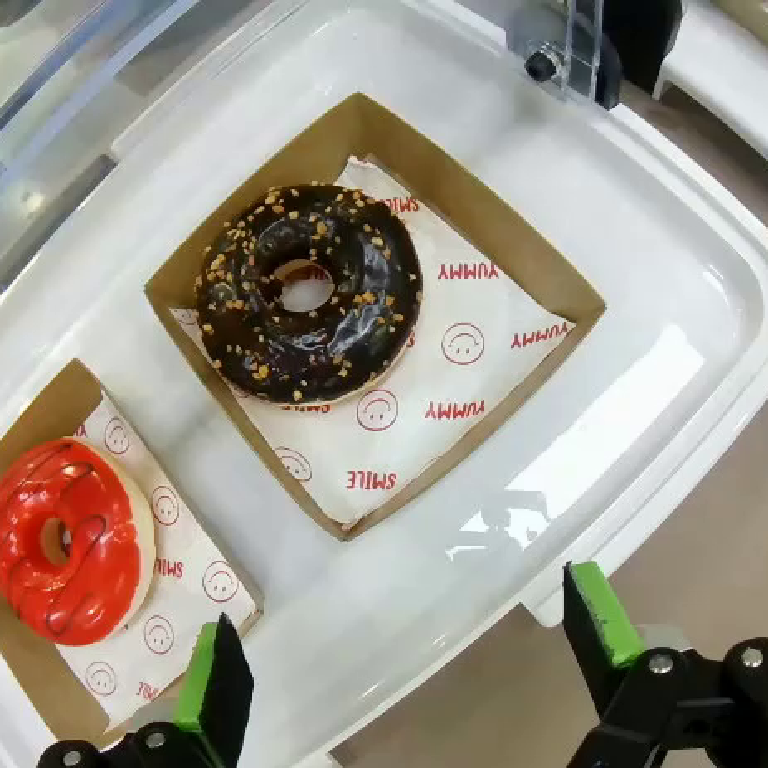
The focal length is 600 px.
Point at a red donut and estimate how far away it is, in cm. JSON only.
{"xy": [78, 601], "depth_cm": 23.4}
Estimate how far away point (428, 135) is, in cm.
25.1
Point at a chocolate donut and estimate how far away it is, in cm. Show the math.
Pixel: (317, 355)
Edge pixels: (198, 304), (421, 284)
Apparent size = √((421 - 198)² + (304 - 284)²) = 224 px
True size ≈ 8.9 cm
Distance from the camera = focal length × true size / apparent size = 600 × 8.9 / 224 = 23.8 cm
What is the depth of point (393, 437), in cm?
23.7
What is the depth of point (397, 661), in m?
0.221
